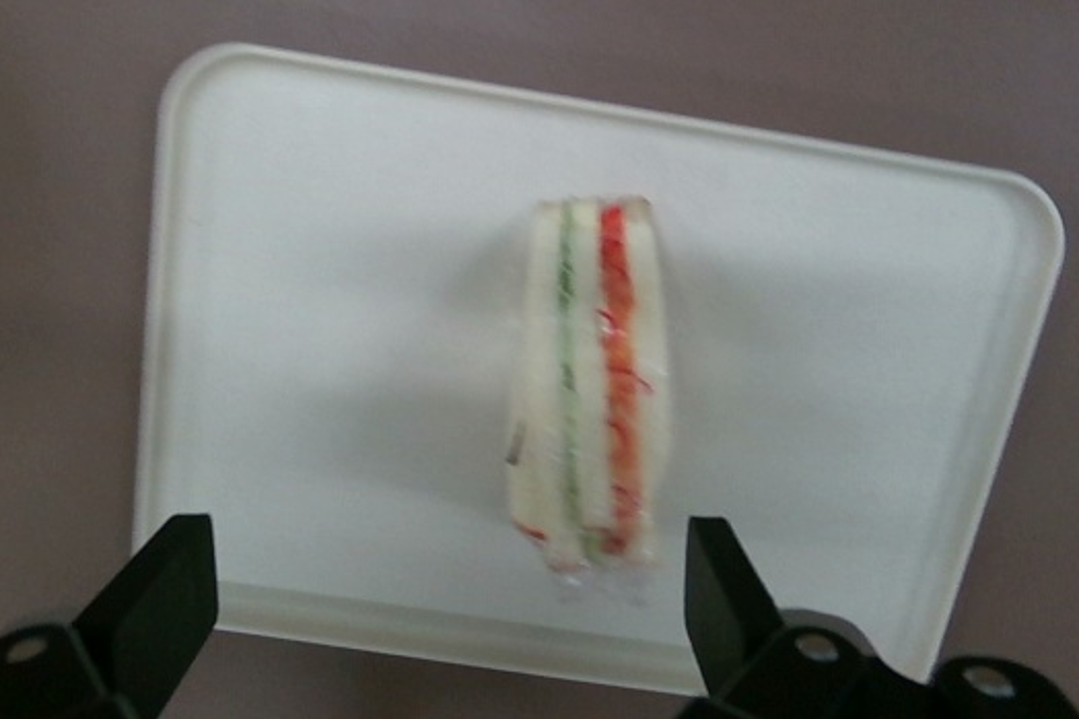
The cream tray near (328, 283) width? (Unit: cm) About 27 cm
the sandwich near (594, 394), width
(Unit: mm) About 70 mm
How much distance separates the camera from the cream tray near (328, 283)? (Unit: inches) About 14 in
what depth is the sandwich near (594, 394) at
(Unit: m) About 0.33 m
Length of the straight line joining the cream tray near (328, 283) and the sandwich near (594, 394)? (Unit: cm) About 12 cm
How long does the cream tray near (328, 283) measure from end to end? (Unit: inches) About 15 in
